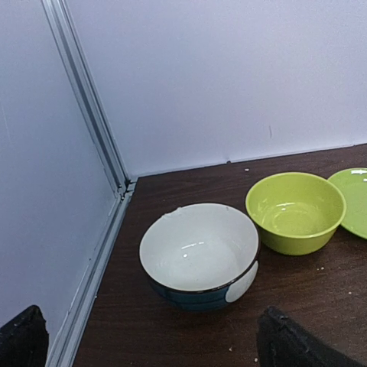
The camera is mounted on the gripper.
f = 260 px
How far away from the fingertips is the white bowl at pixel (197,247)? 0.184 meters.
